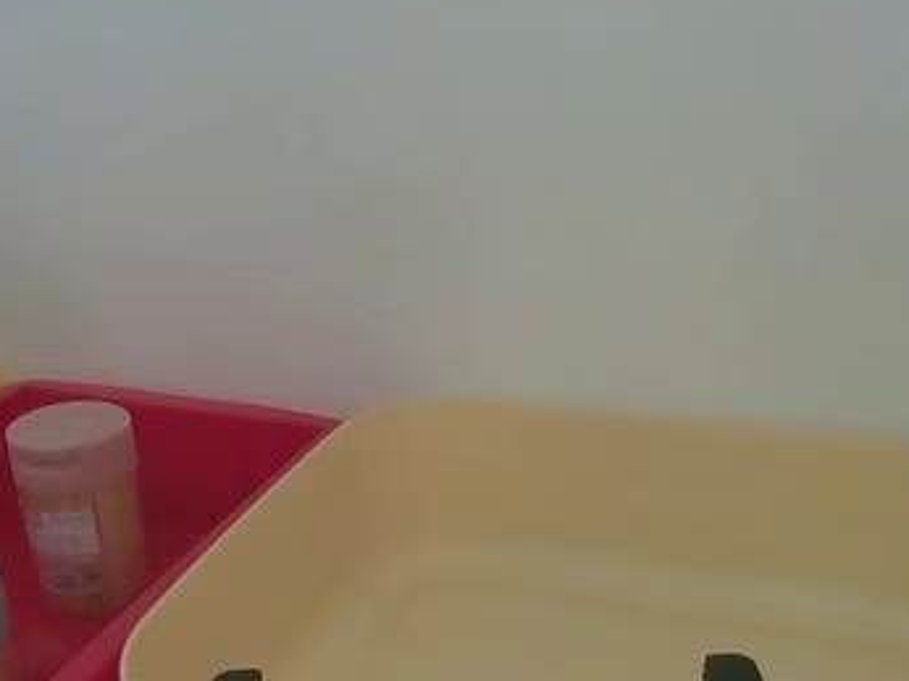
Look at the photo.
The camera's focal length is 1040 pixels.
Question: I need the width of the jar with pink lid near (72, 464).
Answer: About 4.5 cm.

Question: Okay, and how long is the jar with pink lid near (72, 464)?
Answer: About 8.7 cm.

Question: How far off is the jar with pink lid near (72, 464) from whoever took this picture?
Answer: About 40.4 cm.

